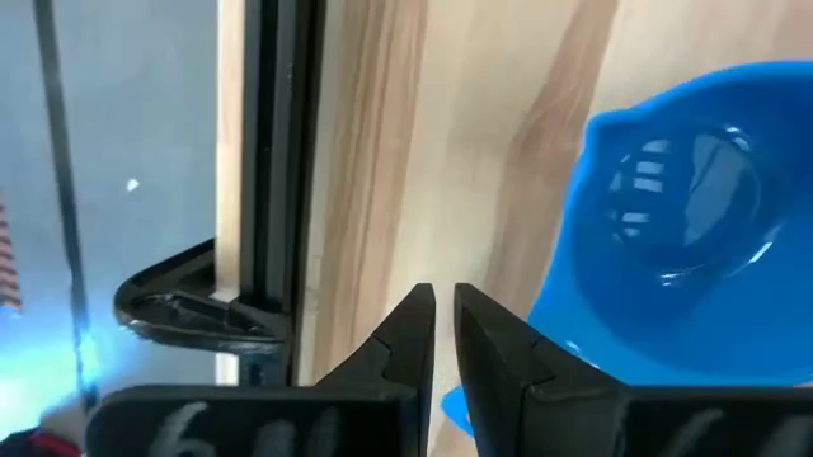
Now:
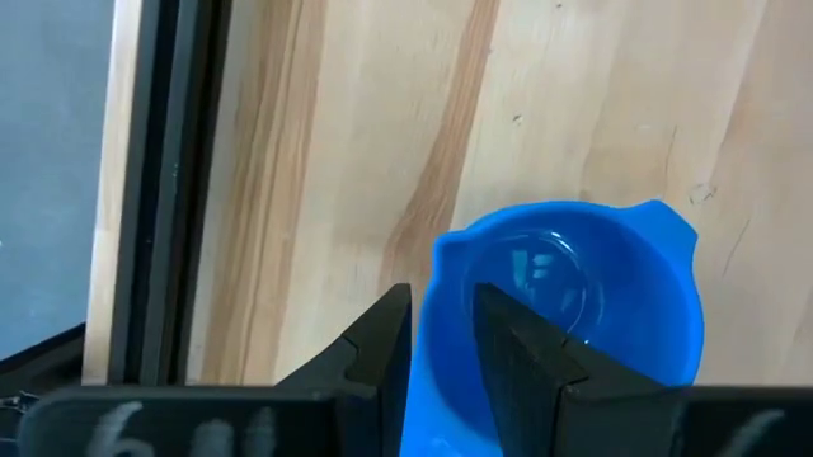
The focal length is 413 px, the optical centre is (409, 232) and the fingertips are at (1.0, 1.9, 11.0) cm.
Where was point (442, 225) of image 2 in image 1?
[577, 121]
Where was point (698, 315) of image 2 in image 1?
out of view
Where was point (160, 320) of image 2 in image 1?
[282, 231]
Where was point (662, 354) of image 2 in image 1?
out of view
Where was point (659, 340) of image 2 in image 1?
out of view
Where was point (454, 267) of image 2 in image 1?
[609, 154]
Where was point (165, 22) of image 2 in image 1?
out of view
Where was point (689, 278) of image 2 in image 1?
out of view
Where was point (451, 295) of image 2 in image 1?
[599, 194]
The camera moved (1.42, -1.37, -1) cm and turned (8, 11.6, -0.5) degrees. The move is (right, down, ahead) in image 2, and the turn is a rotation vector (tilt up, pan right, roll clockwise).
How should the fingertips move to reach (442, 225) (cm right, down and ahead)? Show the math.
In image 1: (577, 121)
Lens distortion: small
With the camera's turn undone = (577, 121) rotated by (-8, -11.6, 0.5) degrees = (483, 187)
Shift in x = 483 - 442 = 41 px
Pixels from centre = 483 - 409 = 74 px
Depth = (focal length * move right - pixels from centre * move ahead) / shift = (413 * 1.42 - 74 * (-1)) / 41 = (586.46 - (-74)) / 41 = 660.46 / 41 = 16.1 cm
Right of the camera = (x - centre x) * depth / focal length = (442 - 409) * 16.1 / 413 = 1.3 cm
Down from the camera = (y - centre y) * depth / focal length = (225 - 232) * 16.1 / 413 = -0.3 cm
From the fingertips = (right, down, depth) - fingertips = (1.3, -0.3, 16.1) - (1.0, 1.9, 11.0) = (0.3, -2.2, 5.1) cm
Between the fingers? no
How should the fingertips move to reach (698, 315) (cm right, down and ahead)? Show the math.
In image 1: out of view, so can't triangulate
Depth: about 10.9 cm
Right of the camera = (x - centre x) * depth / focal length = (698 - 409) * 10.9 / 413 = 7.6 cm
Down from the camera = (y - centre y) * depth / focal length = (315 - 232) * 10.9 / 413 = 2.2 cm
From the fingertips = (right, down, depth) - fingertips = (7.6, 2.2, 10.9) - (1.0, 1.9, 11.0) = (6.6, 0.3, -0.1) cm
Between the fingers? no
